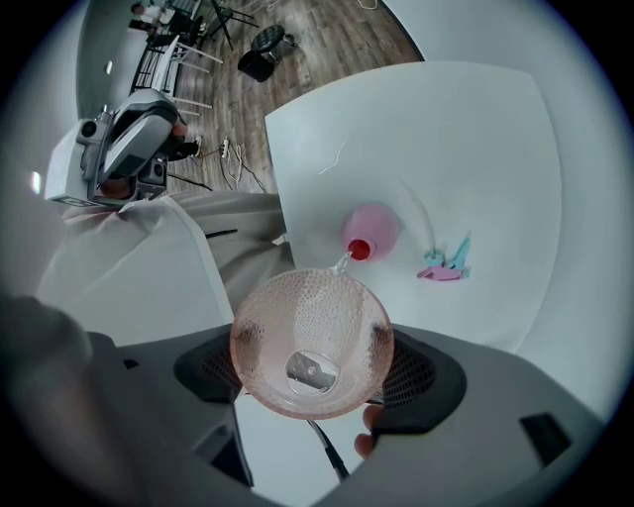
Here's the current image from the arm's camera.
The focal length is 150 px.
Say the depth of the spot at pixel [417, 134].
About 18.1 centimetres from the camera.
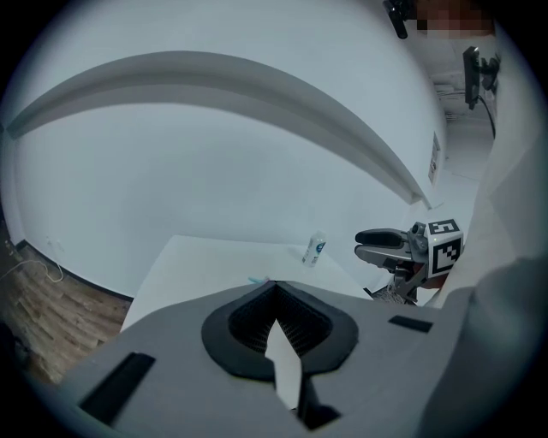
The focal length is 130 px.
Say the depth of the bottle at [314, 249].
About 54.8 centimetres from the camera.
